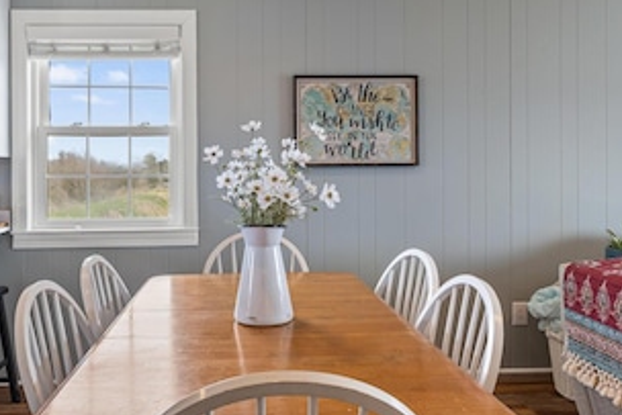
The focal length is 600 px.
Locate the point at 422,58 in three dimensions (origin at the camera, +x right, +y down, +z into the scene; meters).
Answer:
(0.62, -0.84, 3.41)

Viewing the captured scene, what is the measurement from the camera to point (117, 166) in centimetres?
333

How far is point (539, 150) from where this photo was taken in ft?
11.6

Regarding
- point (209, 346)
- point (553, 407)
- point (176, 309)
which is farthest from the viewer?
point (553, 407)

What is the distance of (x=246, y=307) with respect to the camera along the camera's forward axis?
5.66 feet

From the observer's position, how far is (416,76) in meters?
3.40

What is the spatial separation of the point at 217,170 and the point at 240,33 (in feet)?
2.52

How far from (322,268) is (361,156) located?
661mm

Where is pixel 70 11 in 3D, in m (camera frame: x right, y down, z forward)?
(-1.32, -1.07, 3.16)

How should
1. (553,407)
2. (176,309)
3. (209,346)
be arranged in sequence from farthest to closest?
(553,407) > (176,309) > (209,346)

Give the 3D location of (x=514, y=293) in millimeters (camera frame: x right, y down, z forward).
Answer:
(1136, 479, 3535)

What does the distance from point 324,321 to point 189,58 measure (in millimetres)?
1987

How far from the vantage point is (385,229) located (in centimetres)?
343

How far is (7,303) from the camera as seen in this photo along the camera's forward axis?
321 centimetres

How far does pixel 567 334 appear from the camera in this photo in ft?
7.61

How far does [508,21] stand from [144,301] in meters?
2.60

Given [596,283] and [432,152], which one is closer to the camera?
[596,283]

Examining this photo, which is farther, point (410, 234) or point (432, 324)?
point (410, 234)

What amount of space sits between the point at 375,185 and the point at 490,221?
685 mm

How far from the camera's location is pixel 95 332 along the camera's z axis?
6.09 ft

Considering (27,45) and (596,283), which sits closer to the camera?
(596,283)

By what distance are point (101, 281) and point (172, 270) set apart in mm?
1051

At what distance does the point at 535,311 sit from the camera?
3.30 metres
